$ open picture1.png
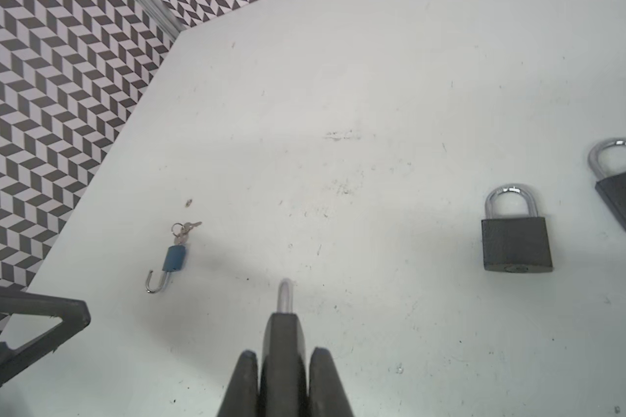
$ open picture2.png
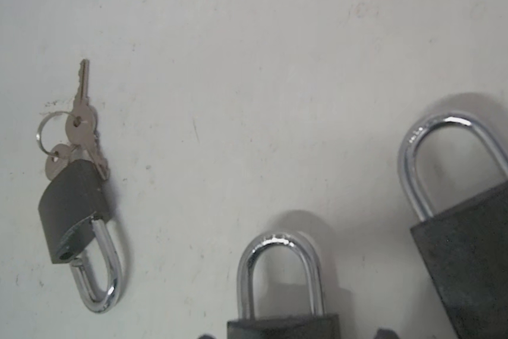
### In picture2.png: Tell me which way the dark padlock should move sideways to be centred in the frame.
Right

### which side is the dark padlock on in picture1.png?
Right

